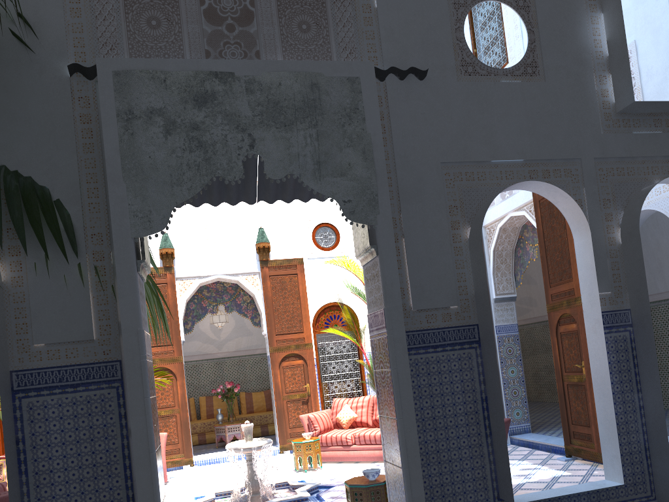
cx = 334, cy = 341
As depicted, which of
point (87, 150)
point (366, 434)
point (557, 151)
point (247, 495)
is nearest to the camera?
point (87, 150)

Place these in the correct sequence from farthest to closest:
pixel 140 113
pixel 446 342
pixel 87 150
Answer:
pixel 446 342, pixel 87 150, pixel 140 113

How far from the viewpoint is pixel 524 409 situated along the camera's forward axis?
20.5ft

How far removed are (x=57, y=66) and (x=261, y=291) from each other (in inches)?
191

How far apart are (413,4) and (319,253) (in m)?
4.66

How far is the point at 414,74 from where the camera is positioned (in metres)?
3.08

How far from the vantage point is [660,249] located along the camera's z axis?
6829 millimetres

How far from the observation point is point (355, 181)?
105 inches

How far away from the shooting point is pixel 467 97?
315 centimetres

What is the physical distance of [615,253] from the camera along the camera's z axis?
3.30m

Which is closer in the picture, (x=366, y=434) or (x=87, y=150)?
(x=87, y=150)

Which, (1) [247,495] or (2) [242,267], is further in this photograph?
(2) [242,267]

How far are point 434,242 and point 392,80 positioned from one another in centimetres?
90

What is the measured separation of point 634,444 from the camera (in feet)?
10.6

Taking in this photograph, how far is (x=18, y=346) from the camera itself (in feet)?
8.43

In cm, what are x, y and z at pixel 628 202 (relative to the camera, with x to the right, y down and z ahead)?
(171, -81, 334)

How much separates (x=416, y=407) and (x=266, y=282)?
4780mm

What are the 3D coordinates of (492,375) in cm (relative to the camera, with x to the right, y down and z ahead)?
(82, 18, 298)

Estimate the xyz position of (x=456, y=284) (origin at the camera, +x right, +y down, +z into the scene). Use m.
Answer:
(0.65, -0.31, 3.06)

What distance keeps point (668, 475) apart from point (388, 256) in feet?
6.55

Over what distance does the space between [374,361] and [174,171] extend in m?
1.30

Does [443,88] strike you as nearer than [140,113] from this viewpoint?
No

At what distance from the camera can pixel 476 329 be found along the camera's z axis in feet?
10.1
